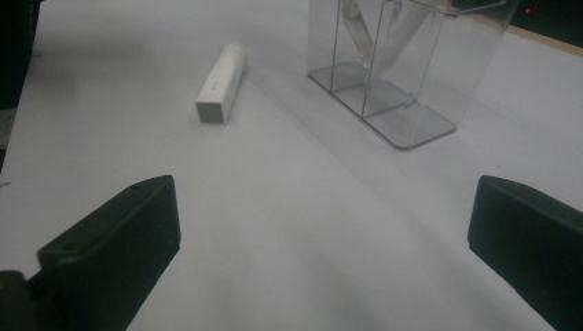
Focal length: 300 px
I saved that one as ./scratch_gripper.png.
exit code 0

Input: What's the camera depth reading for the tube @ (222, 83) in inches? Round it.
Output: The camera is 9 in from the tube @ (222, 83).
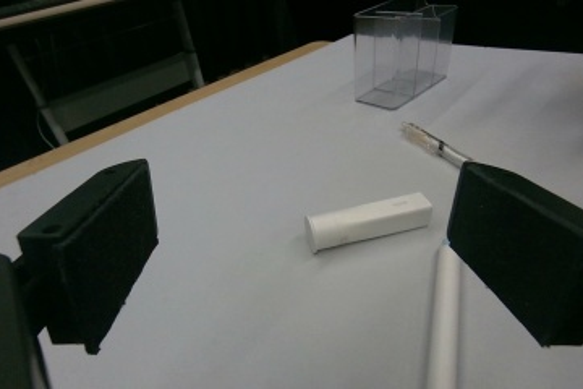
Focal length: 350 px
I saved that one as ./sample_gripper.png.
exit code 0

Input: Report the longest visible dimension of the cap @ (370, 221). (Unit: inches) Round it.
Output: Around 3 in long.
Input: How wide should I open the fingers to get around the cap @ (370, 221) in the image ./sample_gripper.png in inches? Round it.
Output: Something like 1 in.
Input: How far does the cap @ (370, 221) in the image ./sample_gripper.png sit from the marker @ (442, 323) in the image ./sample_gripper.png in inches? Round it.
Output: They're about 3 in apart.
